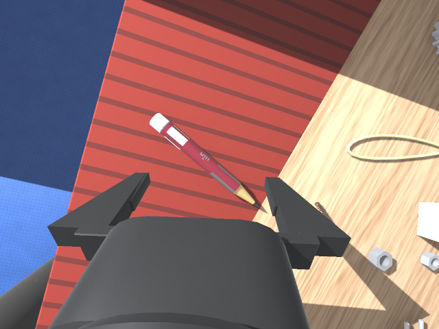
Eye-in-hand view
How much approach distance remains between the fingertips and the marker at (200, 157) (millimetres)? 40 mm
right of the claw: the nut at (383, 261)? yes
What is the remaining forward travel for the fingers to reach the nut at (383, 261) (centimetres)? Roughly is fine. 3 cm
